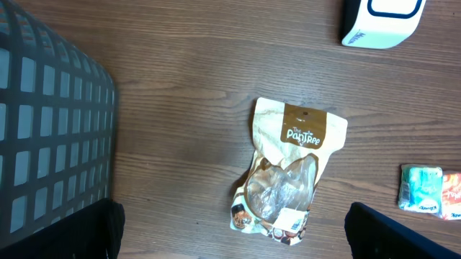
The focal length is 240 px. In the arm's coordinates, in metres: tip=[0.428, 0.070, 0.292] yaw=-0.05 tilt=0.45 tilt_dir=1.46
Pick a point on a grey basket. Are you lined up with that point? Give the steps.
Grey basket: pixel (60, 96)
Where the gripper would land: (225, 148)
Error right in the picture ≈ -0.158 m
Error up in the picture ≈ 0.062 m
Picture right, in the arm's axes = (cos(yaw), sin(yaw)) = (cos(-0.05), sin(-0.05)) = (0.999, -0.050)
Picture up, in the arm's axes = (-sin(yaw), cos(yaw)) = (0.050, 0.999)
Move = error right × picture right + error up × picture up = -0.158 × (0.999, -0.050) + 0.062 × (0.050, 0.999) = (-0.155, 0.070) m
New position = tip + move = (0.428, 0.070) + (-0.155, 0.070) = (0.273, 0.140) m
Distance to move = √((-0.155)² + 0.070²) = 0.170 m
Lined up (within 0.02 m)? 0.170 ≥ 0.02, so no
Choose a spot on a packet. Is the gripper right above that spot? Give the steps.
Packet: pixel (298, 132)
Where the gripper would land: (225, 148)
Error right in the picture ≈ 0.109 m
Error up in the picture ≈ 0.028 m
Picture right, in the arm's axes = (cos(yaw), sin(yaw)) = (cos(-0.05), sin(-0.05)) = (0.999, -0.050)
Picture up, in the arm's axes = (-sin(yaw), cos(yaw)) = (0.050, 0.999)
Move = error right × picture right + error up × picture up = 0.109 × (0.999, -0.050) + 0.028 × (0.050, 0.999) = (0.110, 0.023) m
New position = tip + move = (0.428, 0.070) + (0.110, 0.023) = (0.538, 0.093) m
Distance to move = √(0.110² + 0.023²) = 0.112 m
Lined up (within 0.02 m)? 0.112 ≥ 0.02, so no
